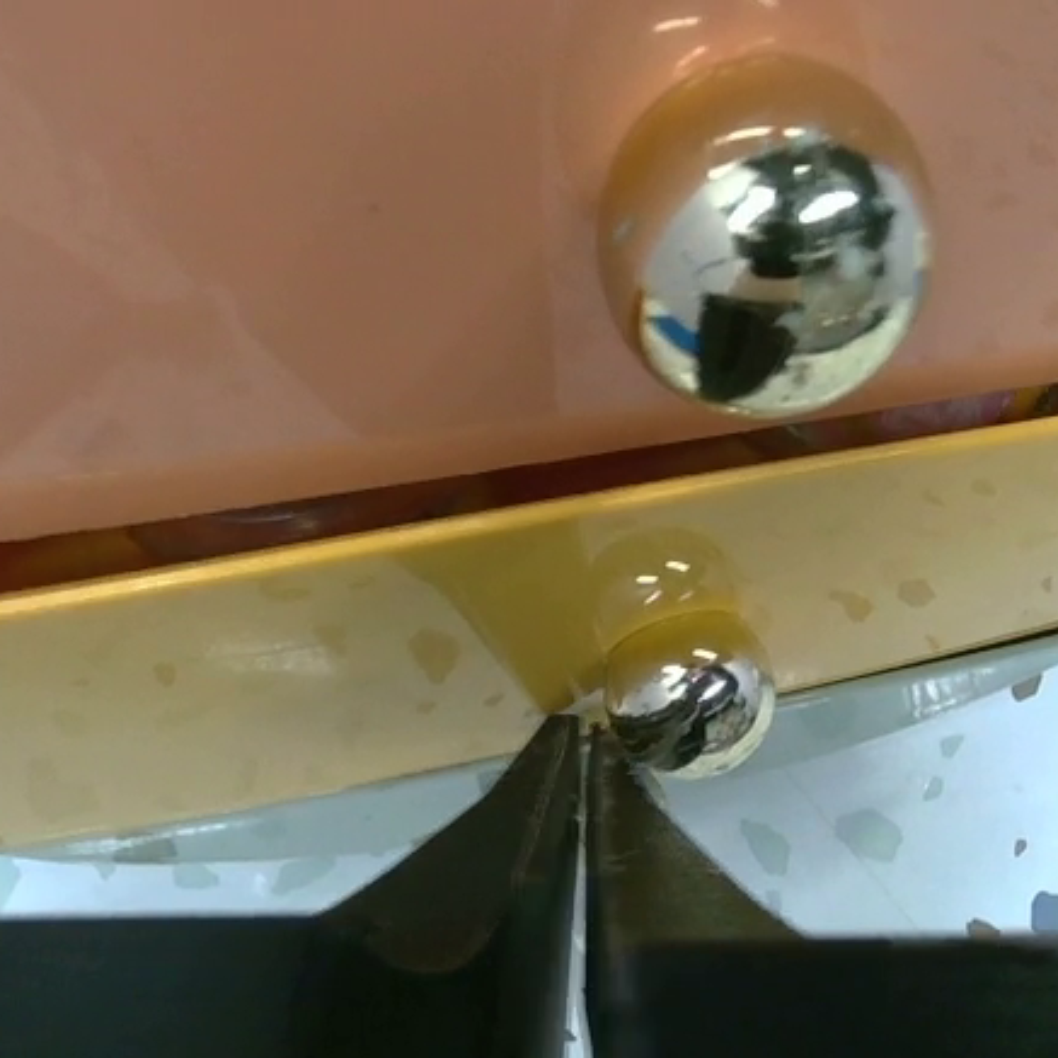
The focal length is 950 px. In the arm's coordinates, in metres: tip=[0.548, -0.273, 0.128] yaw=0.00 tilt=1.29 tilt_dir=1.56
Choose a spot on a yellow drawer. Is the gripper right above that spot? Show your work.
Yellow drawer: at (124, 703)
Where the gripper would land: (585, 744)
Gap right in the image ≈ -0.053 m
Gap up in the image ≈ -0.009 m (measured in the arm's xy plane; from this camera angle, the point appears above the landing spot)
Image right, in the arm's axes = (cos(yaw), sin(yaw)) = (cos(0.00), sin(0.00)) = (1.000, 0.000)
Image up, in the arm's axes = (-sin(yaw), cos(yaw)) = (0.000, 1.000)
Move = gap right * image right + gap up * image up = -0.053 * (1.000, 0.000) + (-0.009) * (0.000, 1.000) = (-0.053, -0.009) m
Target = tip + move = (0.548, -0.273) + (-0.053, -0.009) = (0.495, -0.282) m
Distance to move = sqrt((-0.053)^2 + (-0.009)^2) = 0.054 m
Lined up (within 0.02 m)? 0.054 >= 0.02, so no
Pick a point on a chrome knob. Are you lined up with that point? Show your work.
Chrome knob: at (688, 683)
Where the gripper would land: (585, 744)
Gap right in the image ≈ 0.012 m
Gap up in the image ≈ -0.002 m
Image right, in the arm's axes = (cos(yaw), sin(yaw)) = (cos(0.00), sin(0.00)) = (1.000, 0.000)
Image up, in the arm's axes = (-sin(yaw), cos(yaw)) = (0.000, 1.000)
Move = gap right * image right + gap up * image up = 0.012 * (1.000, 0.000) + (-0.002) * (0.000, 1.000) = (0.012, -0.002) m
Target = tip + move = (0.548, -0.273) + (0.012, -0.002) = (0.560, -0.275) m
Distance to move = sqrt(0.012^2 + (-0.002)^2) = 0.012 m
Lined up (within 0.02 m)? 0.012 < 0.02, so yes
